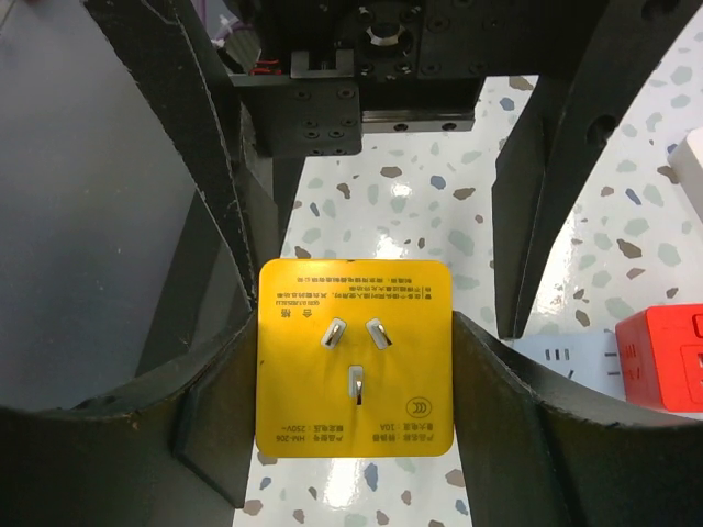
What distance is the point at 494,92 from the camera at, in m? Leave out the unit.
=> 0.409
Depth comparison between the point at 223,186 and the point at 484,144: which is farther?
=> point at 484,144
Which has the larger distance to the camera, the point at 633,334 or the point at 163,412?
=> point at 633,334
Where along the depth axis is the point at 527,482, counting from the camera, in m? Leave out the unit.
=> 0.076
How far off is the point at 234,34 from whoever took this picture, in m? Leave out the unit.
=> 0.495
